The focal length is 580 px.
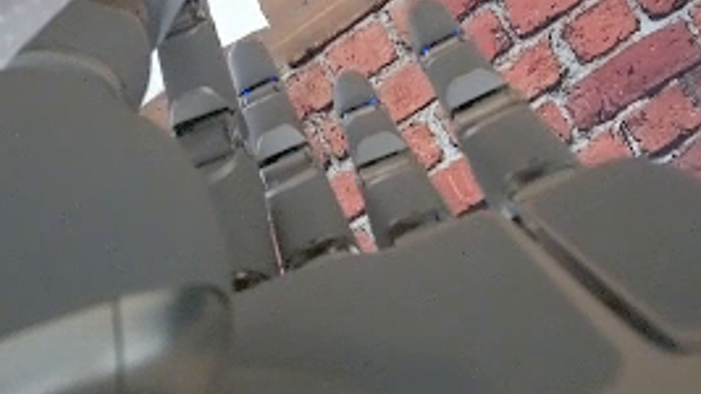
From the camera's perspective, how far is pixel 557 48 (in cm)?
82.6

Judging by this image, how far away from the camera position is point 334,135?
802 mm

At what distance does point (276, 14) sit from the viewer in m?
0.477

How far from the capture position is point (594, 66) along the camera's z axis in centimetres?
83.2
